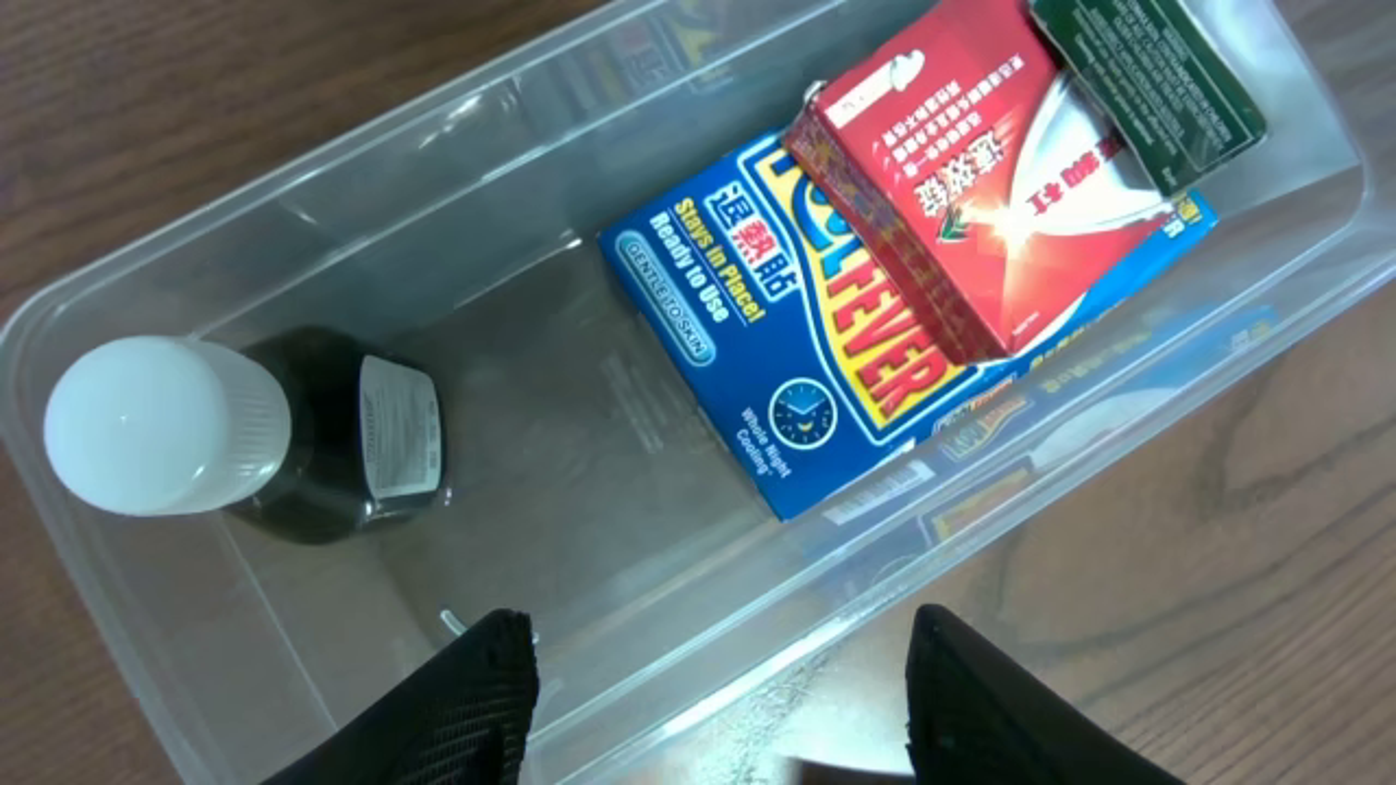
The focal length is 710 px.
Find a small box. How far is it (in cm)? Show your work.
Pixel: (963, 151)
Opposite edges: (885, 46), (1077, 300)
Span in the image = √((1077 - 885)² + (300 - 46)²) = 318 px
True span ≈ 8.5 cm
Depth = focal length × true span / span in the image = 710 × 8.5 / 318 = 19.0 cm
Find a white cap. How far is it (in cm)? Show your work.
Pixel: (166, 417)
Opposite edges: (166, 339), (166, 513)
Span in the image = 513 - 339 = 174 px
True span ≈ 2.8 cm
Depth = focal length × true span / span in the image = 710 × 2.8 / 174 = 11.4 cm
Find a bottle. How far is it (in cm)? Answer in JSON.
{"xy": [284, 432], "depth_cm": 13.1}
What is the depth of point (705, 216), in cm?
21.1
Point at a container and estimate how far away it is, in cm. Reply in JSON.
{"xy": [408, 240], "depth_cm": 16.9}
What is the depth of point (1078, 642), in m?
0.24
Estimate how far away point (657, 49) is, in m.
0.16
